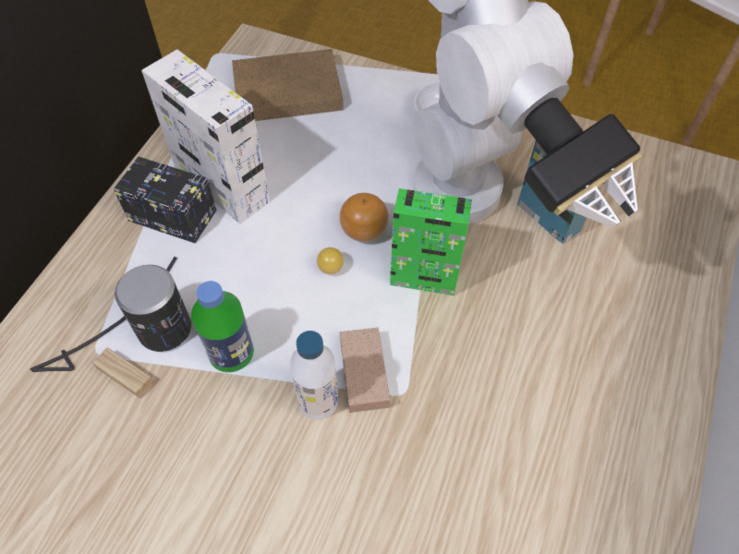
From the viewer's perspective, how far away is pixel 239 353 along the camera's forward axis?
0.893m

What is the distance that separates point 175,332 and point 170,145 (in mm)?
317

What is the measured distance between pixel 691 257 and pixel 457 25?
1.659 ft

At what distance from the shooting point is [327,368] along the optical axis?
0.792 m

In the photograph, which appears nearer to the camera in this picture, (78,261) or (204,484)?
(204,484)

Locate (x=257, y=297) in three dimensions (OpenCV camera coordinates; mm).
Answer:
(-160, 30, 988)

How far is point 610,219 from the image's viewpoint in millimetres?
744

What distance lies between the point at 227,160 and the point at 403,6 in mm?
1849

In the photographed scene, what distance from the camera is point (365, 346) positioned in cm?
91.7

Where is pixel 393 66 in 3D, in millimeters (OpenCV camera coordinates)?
(43, -382, 1257)

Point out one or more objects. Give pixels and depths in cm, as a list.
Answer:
- block (123, 372): 90.2 cm

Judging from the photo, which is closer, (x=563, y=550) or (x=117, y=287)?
(x=563, y=550)

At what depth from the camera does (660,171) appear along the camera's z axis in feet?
3.681

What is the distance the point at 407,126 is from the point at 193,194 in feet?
1.281

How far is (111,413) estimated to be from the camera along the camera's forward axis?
2.929 feet

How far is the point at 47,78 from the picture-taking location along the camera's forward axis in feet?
3.989

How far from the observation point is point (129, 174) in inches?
39.79

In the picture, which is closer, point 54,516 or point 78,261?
point 54,516
